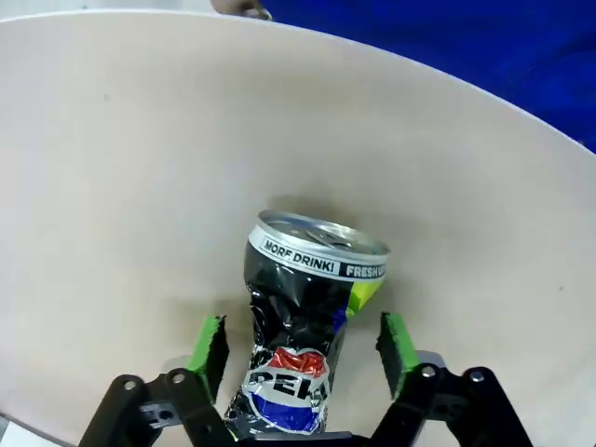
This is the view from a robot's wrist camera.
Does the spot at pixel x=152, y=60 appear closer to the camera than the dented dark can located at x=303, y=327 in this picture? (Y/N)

N

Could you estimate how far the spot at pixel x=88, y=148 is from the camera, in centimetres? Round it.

14 cm

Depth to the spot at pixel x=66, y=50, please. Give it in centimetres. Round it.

13 cm

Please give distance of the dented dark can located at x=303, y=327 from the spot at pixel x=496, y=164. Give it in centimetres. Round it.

14 cm

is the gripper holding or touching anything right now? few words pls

nothing, jaws are open

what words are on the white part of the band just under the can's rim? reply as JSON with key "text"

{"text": "MORE DRINK!"}

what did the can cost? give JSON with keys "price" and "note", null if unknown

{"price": null, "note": "can't tell the price from the photo"}

